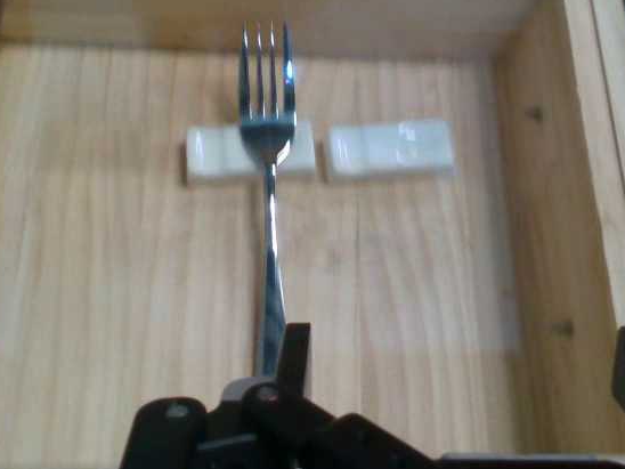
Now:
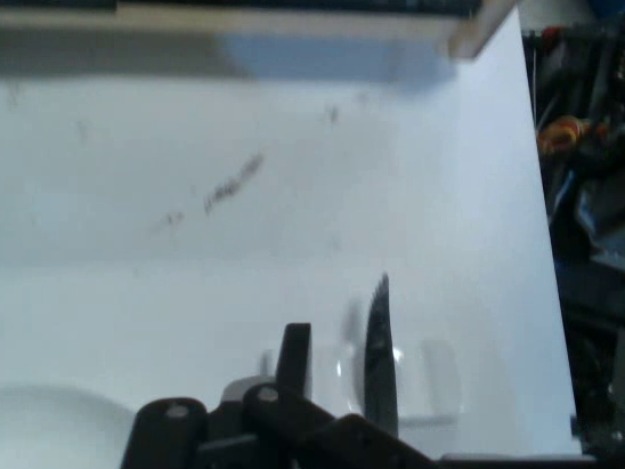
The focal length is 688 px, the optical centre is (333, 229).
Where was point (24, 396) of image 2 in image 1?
out of view
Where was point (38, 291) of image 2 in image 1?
out of view
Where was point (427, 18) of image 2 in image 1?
out of view
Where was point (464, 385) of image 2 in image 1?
out of view
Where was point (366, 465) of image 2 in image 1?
on the gripper
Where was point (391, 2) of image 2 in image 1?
out of view
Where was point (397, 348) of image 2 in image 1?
out of view
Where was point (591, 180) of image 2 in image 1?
out of view
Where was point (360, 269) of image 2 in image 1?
out of view
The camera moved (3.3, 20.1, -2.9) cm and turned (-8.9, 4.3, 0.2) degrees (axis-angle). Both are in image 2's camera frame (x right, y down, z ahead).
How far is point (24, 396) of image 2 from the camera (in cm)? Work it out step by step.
Same point in image 1: out of view, so can't triangulate
Depth ≈ 33.0 cm
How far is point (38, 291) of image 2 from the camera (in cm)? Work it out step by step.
Same point in image 1: out of view, so can't triangulate
Depth ≈ 36.4 cm
